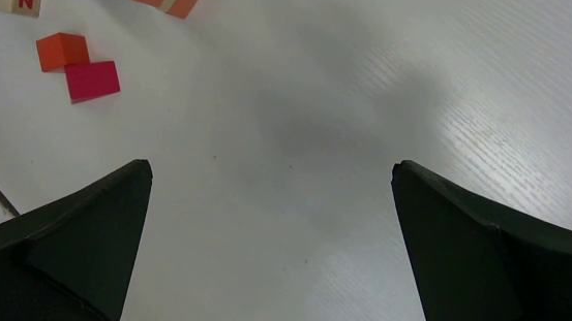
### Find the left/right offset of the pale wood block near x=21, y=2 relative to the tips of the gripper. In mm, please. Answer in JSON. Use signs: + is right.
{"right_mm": -234}

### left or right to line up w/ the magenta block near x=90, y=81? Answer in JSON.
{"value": "left"}

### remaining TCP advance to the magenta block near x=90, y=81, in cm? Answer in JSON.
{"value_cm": 17.6}

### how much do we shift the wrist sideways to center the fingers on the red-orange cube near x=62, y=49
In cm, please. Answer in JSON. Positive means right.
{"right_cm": -18.4}

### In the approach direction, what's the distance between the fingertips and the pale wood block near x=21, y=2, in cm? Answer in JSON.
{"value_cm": 24.3}

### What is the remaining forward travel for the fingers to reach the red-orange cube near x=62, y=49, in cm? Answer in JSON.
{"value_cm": 19.3}

